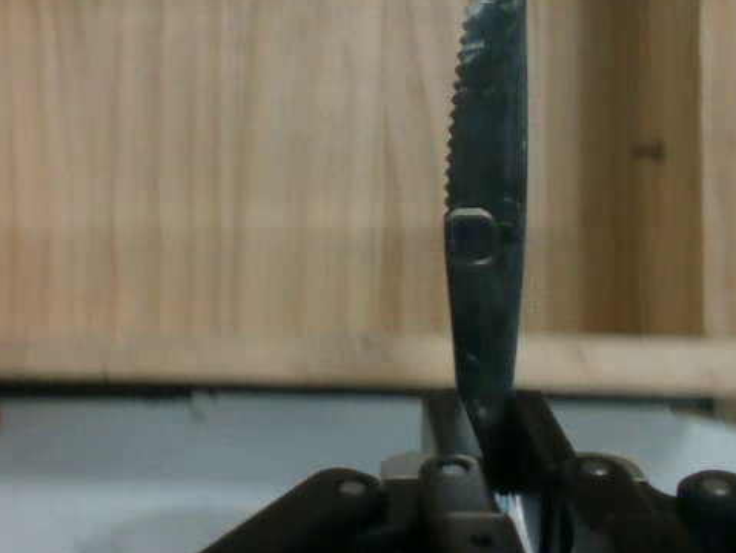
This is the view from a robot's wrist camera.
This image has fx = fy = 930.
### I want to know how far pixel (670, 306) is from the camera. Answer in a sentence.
I'd say 32.4cm.

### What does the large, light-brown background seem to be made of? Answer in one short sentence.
It seems to be made of wood.

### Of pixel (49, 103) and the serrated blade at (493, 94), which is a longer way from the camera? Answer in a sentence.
The more distant is pixel (49, 103).

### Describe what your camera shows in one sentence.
My black gripper is holding a dark, upright tool with a toothed edge in front of a pale wooden structure, with a whitish surface below.

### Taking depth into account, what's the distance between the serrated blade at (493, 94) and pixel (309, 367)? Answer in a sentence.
It comes to 14.9cm.

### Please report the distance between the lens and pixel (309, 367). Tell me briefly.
Around 29.8cm.

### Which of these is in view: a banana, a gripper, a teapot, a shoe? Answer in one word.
Gripper

